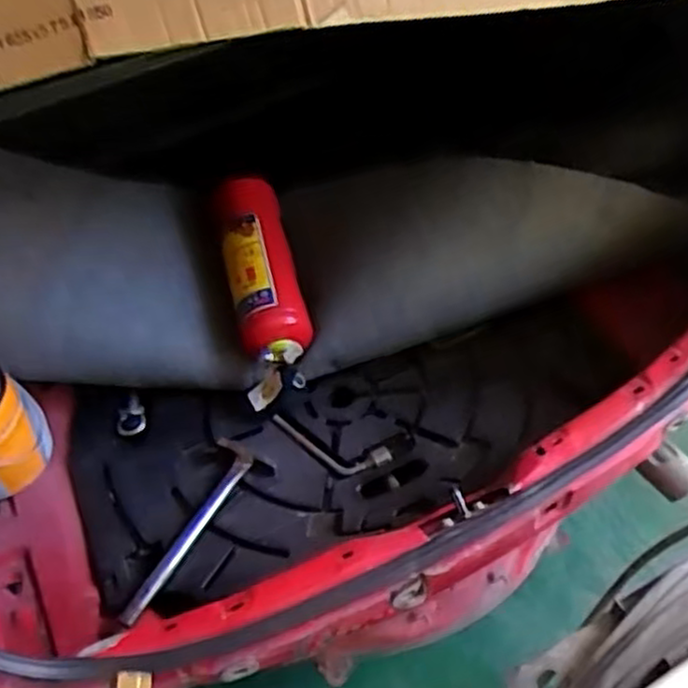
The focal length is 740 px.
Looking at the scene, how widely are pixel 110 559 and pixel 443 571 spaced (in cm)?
50.2

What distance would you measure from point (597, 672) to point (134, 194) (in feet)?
3.774

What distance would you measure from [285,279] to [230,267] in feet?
0.454

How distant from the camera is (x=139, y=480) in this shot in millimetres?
1132

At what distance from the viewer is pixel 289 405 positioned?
1.216m

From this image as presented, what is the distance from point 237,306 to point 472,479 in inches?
17.80

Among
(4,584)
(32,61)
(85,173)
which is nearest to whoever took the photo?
(32,61)

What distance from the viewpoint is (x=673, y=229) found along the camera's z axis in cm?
105.6

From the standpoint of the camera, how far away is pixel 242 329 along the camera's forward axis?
46.10 inches

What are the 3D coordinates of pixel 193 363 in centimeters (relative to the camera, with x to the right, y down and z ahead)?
(-23.6, 3.4, 117.6)

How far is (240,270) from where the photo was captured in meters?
1.226

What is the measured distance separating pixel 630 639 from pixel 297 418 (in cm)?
65.6

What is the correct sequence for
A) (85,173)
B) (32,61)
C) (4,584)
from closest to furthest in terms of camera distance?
(32,61) → (4,584) → (85,173)

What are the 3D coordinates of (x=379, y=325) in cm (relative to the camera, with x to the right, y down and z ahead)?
(5.7, -2.4, 116.0)

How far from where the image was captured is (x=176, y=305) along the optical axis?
121.5cm

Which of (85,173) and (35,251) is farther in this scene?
(85,173)

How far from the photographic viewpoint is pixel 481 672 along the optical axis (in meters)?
1.241

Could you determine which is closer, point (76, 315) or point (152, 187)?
point (76, 315)

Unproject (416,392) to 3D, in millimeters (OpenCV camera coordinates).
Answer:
(116, 80, 1183)

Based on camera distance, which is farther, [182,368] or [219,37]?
[182,368]

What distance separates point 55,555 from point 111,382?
290 mm

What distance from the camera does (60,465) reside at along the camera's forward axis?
1.204 meters

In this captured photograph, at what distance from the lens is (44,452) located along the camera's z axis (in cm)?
116.8
